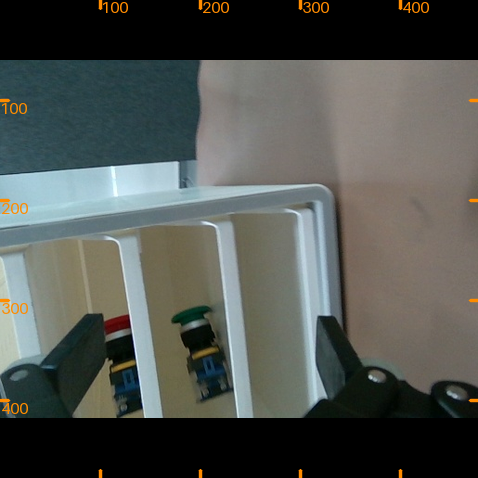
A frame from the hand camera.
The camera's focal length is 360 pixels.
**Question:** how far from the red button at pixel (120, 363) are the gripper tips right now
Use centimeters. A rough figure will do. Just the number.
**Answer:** 18

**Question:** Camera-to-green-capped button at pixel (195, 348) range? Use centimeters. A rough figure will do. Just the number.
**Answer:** 32

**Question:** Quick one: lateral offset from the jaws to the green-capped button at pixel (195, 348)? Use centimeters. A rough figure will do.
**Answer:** 2 left

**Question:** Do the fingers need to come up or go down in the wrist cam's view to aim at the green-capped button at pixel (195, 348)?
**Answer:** down

